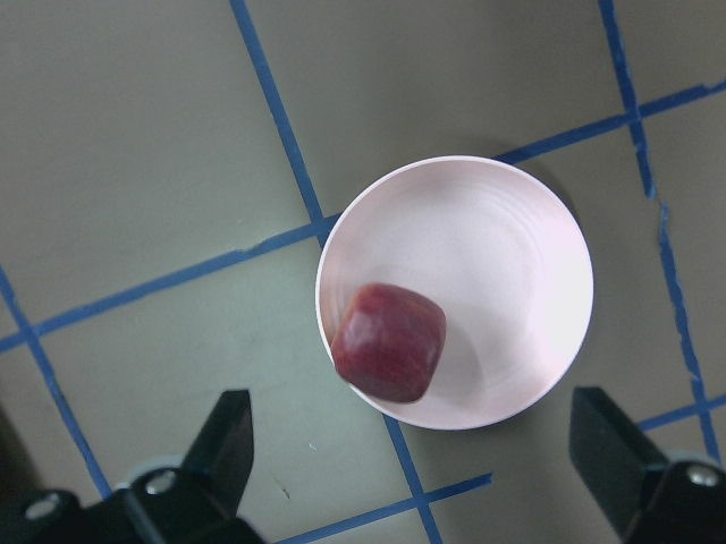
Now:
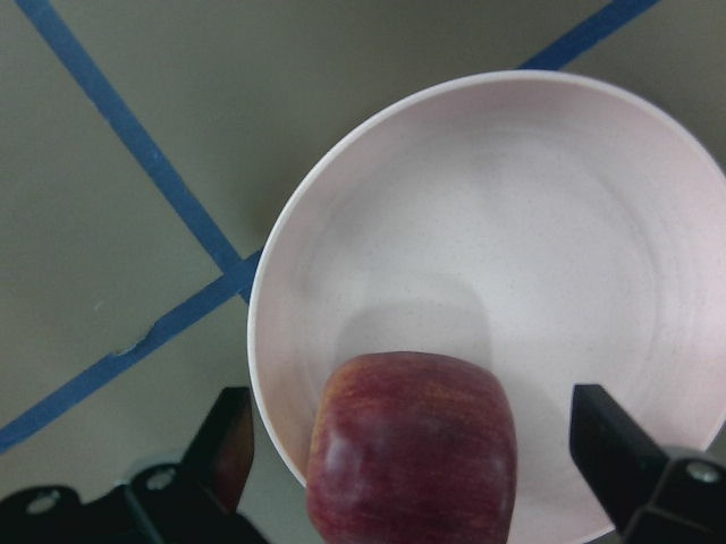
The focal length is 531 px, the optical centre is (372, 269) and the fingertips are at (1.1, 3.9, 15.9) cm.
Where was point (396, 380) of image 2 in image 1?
[392, 294]
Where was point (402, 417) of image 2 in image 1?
[392, 309]
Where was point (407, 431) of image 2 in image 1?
[393, 315]
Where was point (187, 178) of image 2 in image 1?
[308, 166]
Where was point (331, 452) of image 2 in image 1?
[354, 319]
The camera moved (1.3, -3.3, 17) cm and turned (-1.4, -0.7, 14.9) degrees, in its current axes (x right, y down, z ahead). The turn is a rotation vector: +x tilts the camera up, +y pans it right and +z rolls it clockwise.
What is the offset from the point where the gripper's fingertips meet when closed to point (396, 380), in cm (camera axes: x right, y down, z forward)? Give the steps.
Match in image 1: (392, 294)
Lens distortion: small
Corrected for the turn = (392, 294) rotated by (1.4, 0.7, -14.9) degrees = (402, 274)
Disparity in y = 274 - 380 = -106 px
Pixels from centre = 274 - 269 = 5 px
Depth = (focal length × move down - pixels from centre × move ahead) / disparity = (531 × (-3.3) - 5 × 17) / (-106) = (-1752.3 - 85) / (-106) = -1837.3 / (-106) = 17.3 cm
Right of the camera = (x - centre x) × depth / focal length = (396 - 372) × 17.3 / 531 = 0.8 cm
Down from the camera = (y - centre y) × depth / focal length = (380 - 269) × 17.3 / 531 = 3.6 cm
From the fingertips = (right, down, depth) - fingertips = (0.8, 3.6, 17.3) - (1.1, 3.9, 15.9) = (-0.3, -0.3, 1.4) cm
Is that point where the fingertips would close? maybe
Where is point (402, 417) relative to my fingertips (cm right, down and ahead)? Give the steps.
Match in image 1: (392, 309)
Lens distortion: small
Corrected for the turn = (392, 309) rotated by (1.4, 0.7, -14.9) degrees = (406, 289)
Disparity in y = 289 - 417 = -128 px
Pixels from centre = 289 - 269 = 20 px
Depth = (focal length × move down - pixels from centre × move ahead) / disparity = (531 × (-3.3) - 20 × 17) / (-128) = (-1752.3 - 340) / (-128) = -2092.3 / (-128) = 16.3 cm
Right of the camera = (x - centre x) × depth / focal length = (402 - 372) × 16.3 / 531 = 0.9 cm
Down from the camera = (y - centre y) × depth / focal length = (417 - 269) × 16.3 / 531 = 4.5 cm
From the fingertips = (right, down, depth) - fingertips = (0.9, 4.5, 16.3) - (1.1, 3.9, 15.9) = (-0.2, 0.6, 0.4) cm
Is that point where the fingertips would close? yes
